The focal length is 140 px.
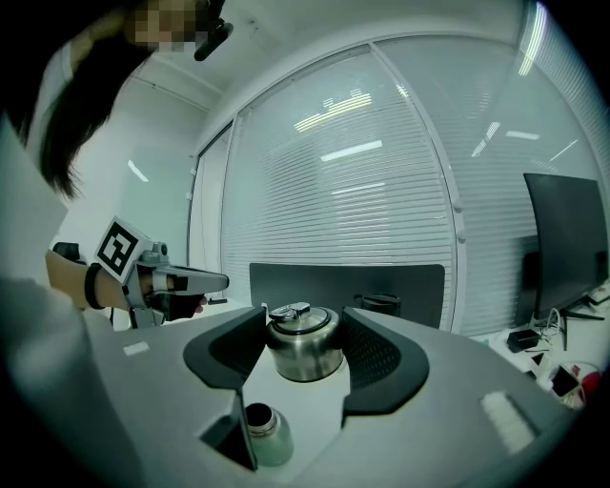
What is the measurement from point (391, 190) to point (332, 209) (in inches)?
8.91

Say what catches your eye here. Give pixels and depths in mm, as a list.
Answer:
- lid (307,321): 81 mm

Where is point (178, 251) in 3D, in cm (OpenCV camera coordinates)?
(-146.2, 13.9, 133.0)

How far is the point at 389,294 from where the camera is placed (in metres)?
0.313

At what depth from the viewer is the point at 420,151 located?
37.7cm

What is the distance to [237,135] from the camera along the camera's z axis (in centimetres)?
101.2

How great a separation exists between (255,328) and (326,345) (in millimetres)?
44

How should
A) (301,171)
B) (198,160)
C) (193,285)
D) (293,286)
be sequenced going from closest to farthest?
(193,285) < (293,286) < (301,171) < (198,160)

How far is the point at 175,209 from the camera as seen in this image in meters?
1.315

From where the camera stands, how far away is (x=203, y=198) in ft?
4.700

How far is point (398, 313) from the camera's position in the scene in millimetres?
267

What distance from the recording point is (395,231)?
1.397 feet

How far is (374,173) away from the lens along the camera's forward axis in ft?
1.536

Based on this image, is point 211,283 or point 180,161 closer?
point 211,283

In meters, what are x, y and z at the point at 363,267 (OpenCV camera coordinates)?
(0.180, 0.089, 0.428)

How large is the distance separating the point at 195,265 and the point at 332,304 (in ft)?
5.493

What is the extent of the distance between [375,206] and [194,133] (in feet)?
7.958

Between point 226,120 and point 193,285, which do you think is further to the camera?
point 226,120
